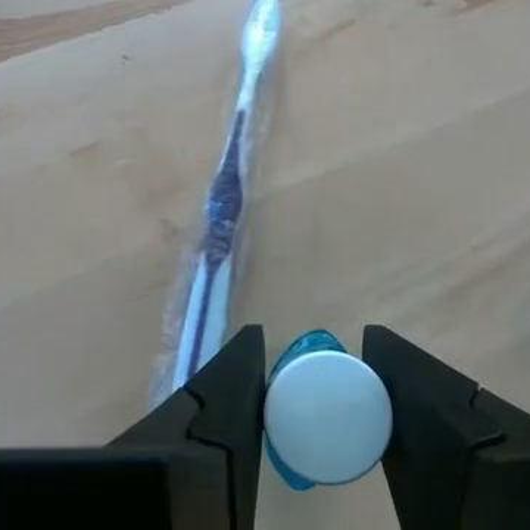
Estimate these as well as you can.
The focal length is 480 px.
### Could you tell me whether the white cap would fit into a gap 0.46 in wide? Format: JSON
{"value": false}

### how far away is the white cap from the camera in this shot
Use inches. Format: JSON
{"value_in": 3.2}

